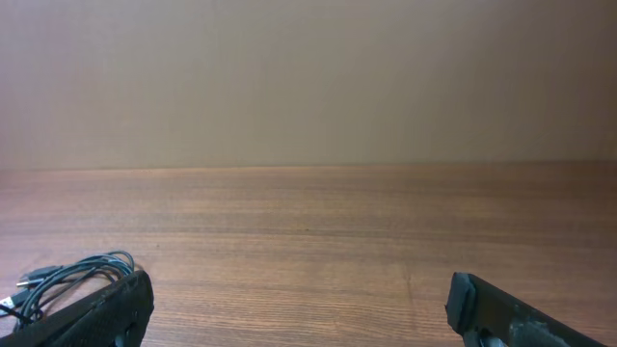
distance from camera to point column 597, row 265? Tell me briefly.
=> I'd estimate 0.342m.
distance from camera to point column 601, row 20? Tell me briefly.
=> I'd estimate 0.484m.
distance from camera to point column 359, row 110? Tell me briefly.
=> I'd estimate 0.584m.
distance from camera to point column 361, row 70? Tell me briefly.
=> I'd estimate 0.551m.
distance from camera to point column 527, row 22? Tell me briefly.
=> I'd estimate 0.494m.
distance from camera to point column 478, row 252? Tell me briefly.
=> I'd estimate 0.374m.
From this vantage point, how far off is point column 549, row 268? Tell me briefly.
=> It's 0.342m away.
